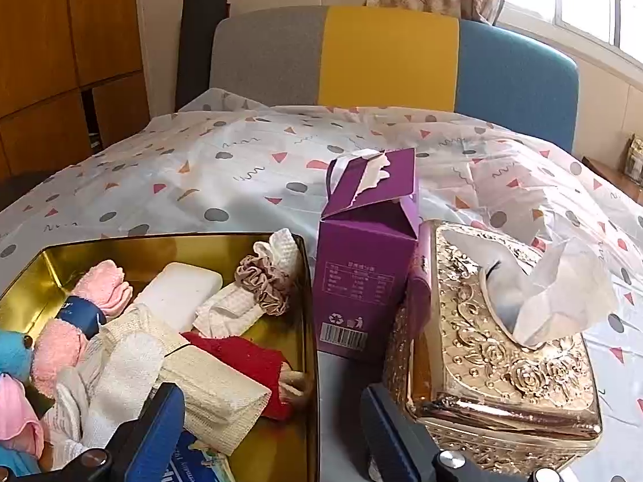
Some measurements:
Would a gripper nudging the ornate gold tissue box at (501, 353) straight to the image's closest side edge push it left or right?
Right.
Would it be wrong to say the part of the ornate gold tissue box at (501, 353) is in the left half of the picture?
Yes.
